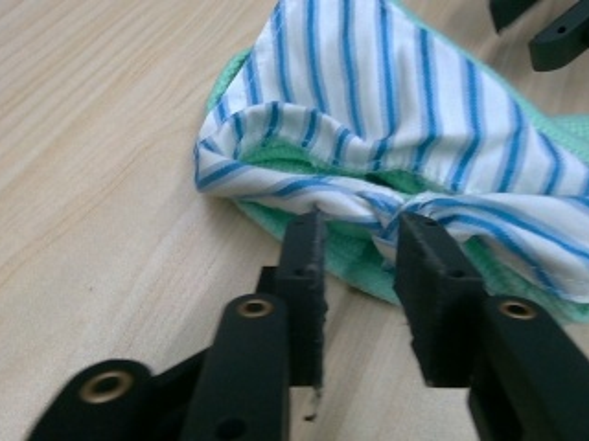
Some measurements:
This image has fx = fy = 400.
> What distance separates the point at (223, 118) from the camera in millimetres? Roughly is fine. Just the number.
149
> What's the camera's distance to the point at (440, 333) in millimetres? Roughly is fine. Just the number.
74
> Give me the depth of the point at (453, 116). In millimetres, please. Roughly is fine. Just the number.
134
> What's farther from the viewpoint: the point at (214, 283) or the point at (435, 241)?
point at (214, 283)
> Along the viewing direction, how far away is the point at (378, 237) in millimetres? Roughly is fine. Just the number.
114
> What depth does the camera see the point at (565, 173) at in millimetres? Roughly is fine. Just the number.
117
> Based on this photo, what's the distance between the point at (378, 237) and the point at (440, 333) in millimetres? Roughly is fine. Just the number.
44
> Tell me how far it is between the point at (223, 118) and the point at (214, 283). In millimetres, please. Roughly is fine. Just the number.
60
